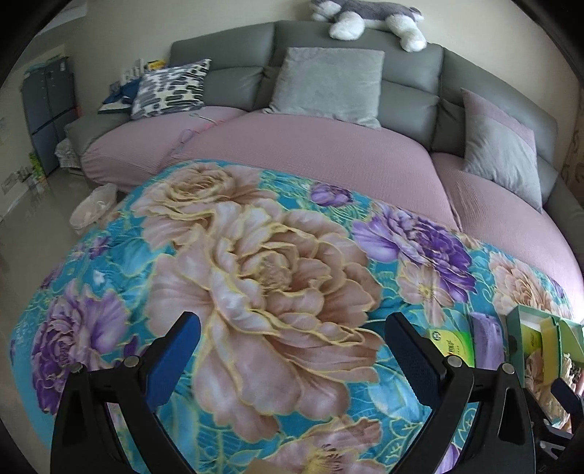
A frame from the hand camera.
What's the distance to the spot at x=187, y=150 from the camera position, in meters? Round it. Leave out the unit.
0.51

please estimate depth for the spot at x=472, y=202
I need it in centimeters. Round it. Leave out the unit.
41

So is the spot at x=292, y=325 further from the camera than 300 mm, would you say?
no

